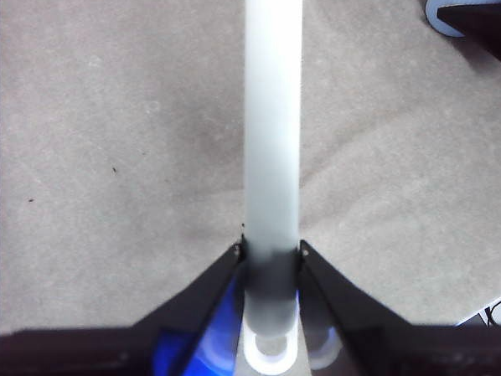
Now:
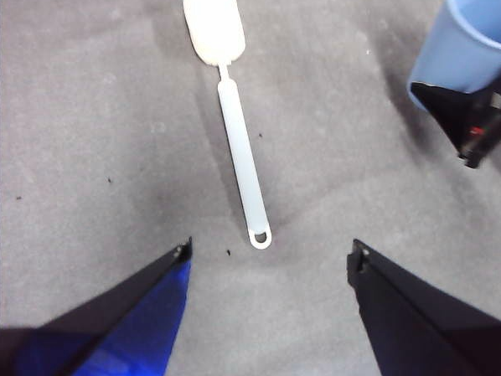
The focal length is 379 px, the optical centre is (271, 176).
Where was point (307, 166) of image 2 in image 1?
[313, 123]
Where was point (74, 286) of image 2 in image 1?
[100, 278]
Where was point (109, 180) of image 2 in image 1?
[114, 169]
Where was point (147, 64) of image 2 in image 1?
[129, 38]
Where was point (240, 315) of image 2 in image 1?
hidden
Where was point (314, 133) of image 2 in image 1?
[317, 85]
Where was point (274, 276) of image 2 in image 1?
hidden
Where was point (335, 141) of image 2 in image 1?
[340, 90]
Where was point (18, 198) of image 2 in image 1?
[30, 200]
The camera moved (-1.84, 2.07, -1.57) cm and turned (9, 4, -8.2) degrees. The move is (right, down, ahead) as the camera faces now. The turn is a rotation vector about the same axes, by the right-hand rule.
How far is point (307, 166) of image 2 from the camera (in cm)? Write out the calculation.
Same point in image 1: (313, 123)
Lens distortion: small
Without the rotation = (313, 123) rotated by (-9, -4, 8.2) degrees = (289, 187)
Parallax in y = 187 - 166 = 21 px
Pixels from centre = 187 - 176 = 11 px
Depth = (focal length · move down - pixels from centre · move ahead) / parallax = (379 · 2.07 - 11 · (-1.57)) / 21 = (784.53 - (-17.27)) / 21 = 801.8 / 21 = 38.2 cm
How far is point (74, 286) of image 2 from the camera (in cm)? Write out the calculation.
Same point in image 1: (100, 278)
Lens distortion: small
Without the rotation = (100, 278) rotated by (-9, -4, 8.2) degrees = (38, 320)
Parallax in x = 38 - 74 = -36 px
Pixels from centre = 38 - 271 = -233 px
Depth = (focal length · move right - pixels from centre · move ahead) / parallax = (379 · (-1.84) - (-233) · (-1.57)) / (-36) = (-697.36 - 365.81) / (-36) = -1063.17 / (-36) = 29.5 cm
